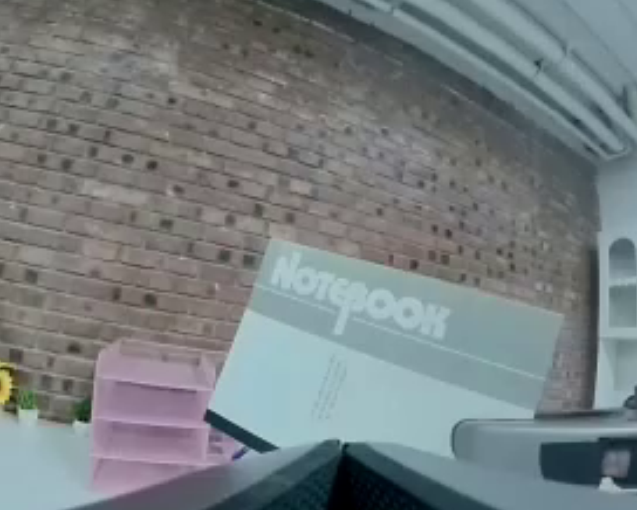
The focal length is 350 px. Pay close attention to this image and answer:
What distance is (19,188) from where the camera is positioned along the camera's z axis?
868mm

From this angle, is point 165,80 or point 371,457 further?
point 165,80

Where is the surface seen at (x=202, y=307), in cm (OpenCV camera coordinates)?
(-35.2, 15.8, 103.9)

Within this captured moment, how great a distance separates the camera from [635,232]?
1625 millimetres

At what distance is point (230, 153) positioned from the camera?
1144mm

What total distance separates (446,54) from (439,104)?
12.51 inches

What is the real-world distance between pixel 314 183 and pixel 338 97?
1.314ft

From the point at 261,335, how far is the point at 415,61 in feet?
5.723

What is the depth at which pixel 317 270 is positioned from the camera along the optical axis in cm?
23.8

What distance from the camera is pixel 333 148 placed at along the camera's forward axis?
130.4 cm

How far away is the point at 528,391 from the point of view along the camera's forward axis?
164 mm

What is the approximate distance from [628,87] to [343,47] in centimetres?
205.8

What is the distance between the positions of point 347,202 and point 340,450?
4.024 feet

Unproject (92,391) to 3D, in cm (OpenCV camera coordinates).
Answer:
(-64.7, 38.3, 87.3)

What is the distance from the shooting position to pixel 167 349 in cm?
97.6

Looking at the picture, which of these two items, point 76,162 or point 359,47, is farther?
point 359,47

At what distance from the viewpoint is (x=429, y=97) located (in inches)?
61.58

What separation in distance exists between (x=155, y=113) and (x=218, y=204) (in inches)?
14.61

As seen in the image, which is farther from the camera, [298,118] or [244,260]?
[298,118]

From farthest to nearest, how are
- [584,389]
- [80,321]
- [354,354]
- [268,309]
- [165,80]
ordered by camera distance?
[584,389], [165,80], [80,321], [268,309], [354,354]

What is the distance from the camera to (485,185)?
1.625 metres

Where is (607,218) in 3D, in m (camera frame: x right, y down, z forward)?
(2.033, -0.279, 2.064)

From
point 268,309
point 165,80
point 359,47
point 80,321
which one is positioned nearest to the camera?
point 268,309
